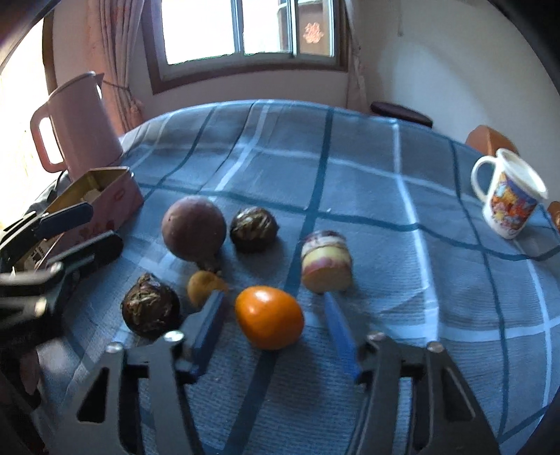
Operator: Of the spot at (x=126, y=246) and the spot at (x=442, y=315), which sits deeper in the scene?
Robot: The spot at (x=126, y=246).
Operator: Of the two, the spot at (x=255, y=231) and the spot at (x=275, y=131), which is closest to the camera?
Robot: The spot at (x=255, y=231).
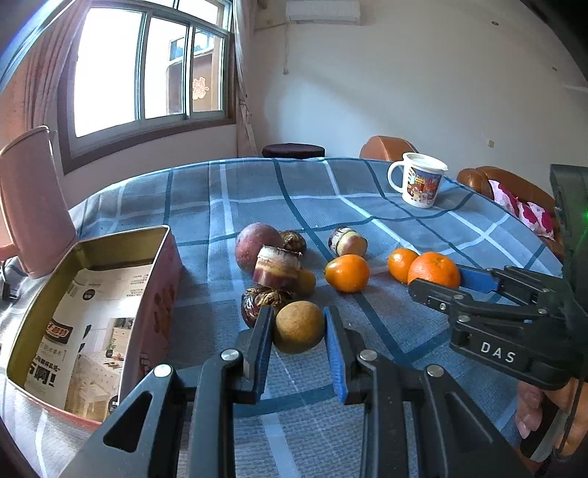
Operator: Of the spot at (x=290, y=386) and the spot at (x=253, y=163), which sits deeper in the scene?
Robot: The spot at (x=253, y=163).
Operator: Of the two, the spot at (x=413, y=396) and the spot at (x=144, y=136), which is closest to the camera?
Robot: The spot at (x=413, y=396).
